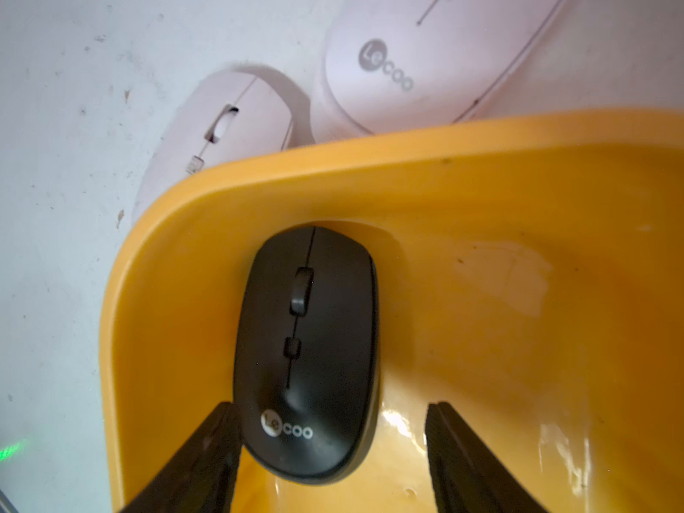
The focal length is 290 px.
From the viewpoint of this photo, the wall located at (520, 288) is 11.0 cm away.
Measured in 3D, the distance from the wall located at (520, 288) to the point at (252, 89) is 13.4 cm.
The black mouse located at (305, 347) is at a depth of 10.8 cm.
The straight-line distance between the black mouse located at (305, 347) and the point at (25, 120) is 24.3 cm.
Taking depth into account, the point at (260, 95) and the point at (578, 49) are 12.1 cm apart.
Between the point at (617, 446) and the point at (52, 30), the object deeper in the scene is the point at (52, 30).
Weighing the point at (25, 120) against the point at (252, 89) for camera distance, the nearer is the point at (252, 89).
